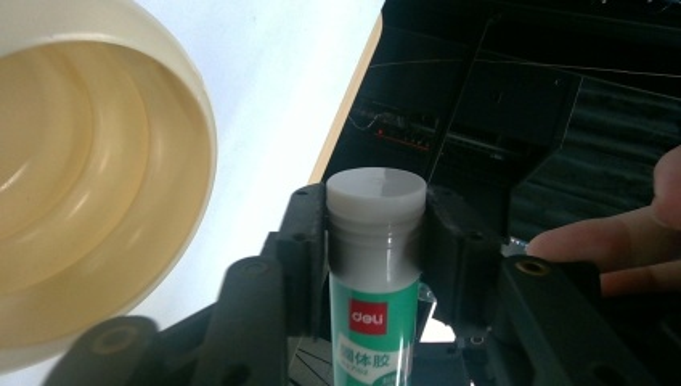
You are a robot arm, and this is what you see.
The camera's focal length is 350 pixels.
**Question:** Camera-to-spot at (513, 82) range (m)?
**Answer:** Looks like 1.525 m.

**Question:** am i right that the spot at (450, 18) is further from camera than the cream plastic bowl near (89, 169)
True or false?
**Answer:** true

**Question:** what is distance of the spot at (452, 106) to the camera
Use m.
**Answer:** It's about 1.240 m away.

**Question:** What depth would a depth sensor at the camera report for the spot at (188, 258) (m)?
**Answer:** Approximately 0.289 m.

**Question:** Which is the more faraway one, the spot at (333, 113) or the spot at (461, 114)?
**Answer:** The spot at (461, 114) is the more distant one.

**Question:** Can you estimate how far the cream plastic bowl near (89, 169) is from the spot at (461, 114) (m)?
**Answer:** Best guess: 1.623 m.

**Question:** How far off is the spot at (254, 148) from whoever took this picture (m)?
**Answer:** 0.328 m from the camera.

